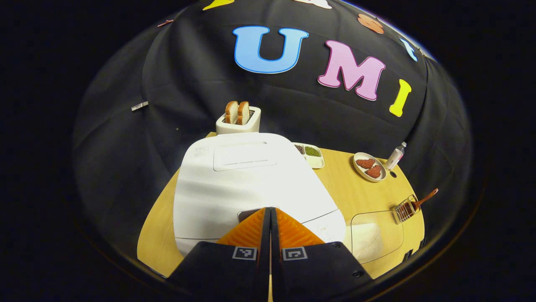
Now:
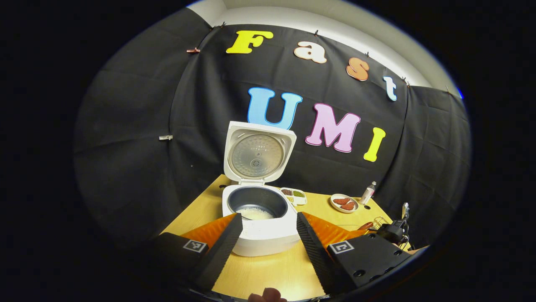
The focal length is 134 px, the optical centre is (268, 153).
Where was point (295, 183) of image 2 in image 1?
[307, 135]
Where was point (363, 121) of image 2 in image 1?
[388, 69]
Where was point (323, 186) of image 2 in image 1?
[344, 141]
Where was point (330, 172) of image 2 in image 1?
[351, 124]
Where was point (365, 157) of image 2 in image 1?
[391, 109]
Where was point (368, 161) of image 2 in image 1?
[394, 115]
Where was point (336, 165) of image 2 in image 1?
[359, 114]
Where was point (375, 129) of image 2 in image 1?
[401, 81]
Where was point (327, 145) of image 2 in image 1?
[347, 88]
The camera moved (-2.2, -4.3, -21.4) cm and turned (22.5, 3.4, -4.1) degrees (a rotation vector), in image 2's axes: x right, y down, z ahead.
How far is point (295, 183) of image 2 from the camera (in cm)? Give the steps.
Same point in image 1: (307, 135)
Lens distortion: small
With the camera's turn undone = (307, 135) rotated by (-22.5, -3.4, 4.1) degrees = (299, 191)
Parallax in y = 191 - 183 = 8 px, too small to triangulate
Depth by eye ≈ 89.6 cm
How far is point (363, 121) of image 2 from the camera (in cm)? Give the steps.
Same point in image 1: (388, 69)
Lens distortion: too large to triangulate
Depth by eye ≈ 75.1 cm
